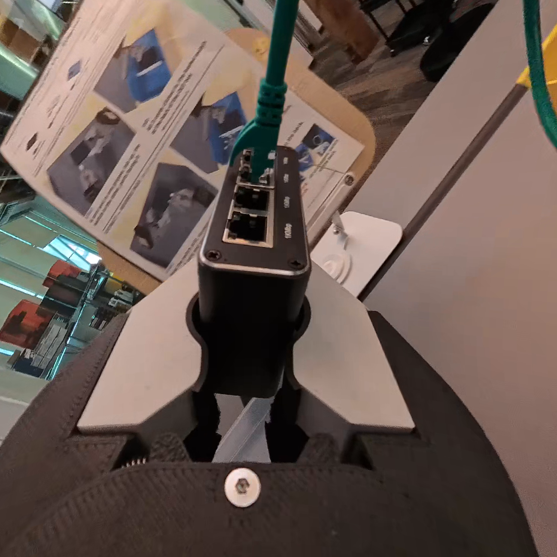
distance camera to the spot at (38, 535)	4 centimetres.
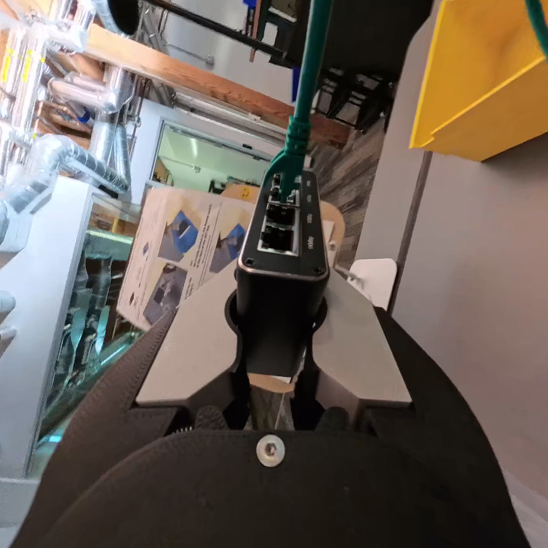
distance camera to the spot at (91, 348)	377 centimetres.
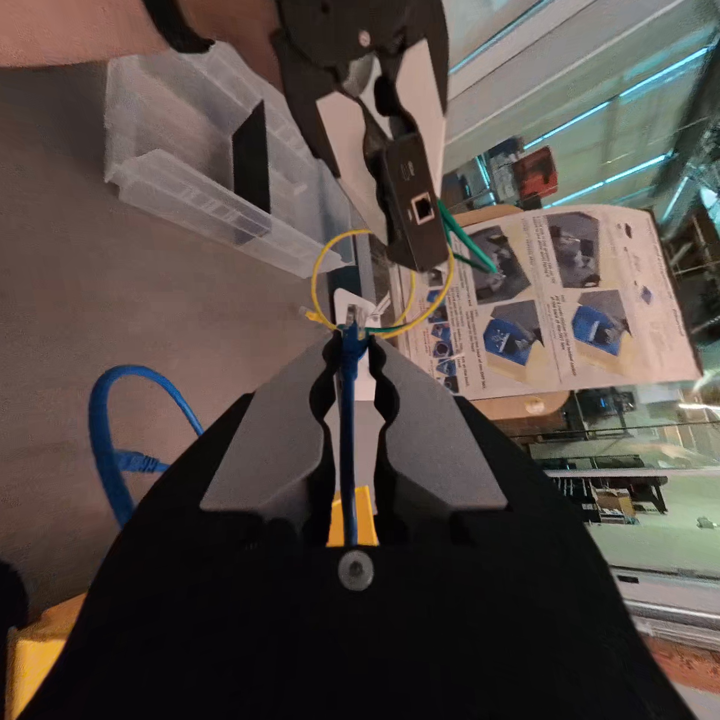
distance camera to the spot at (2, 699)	18 centimetres.
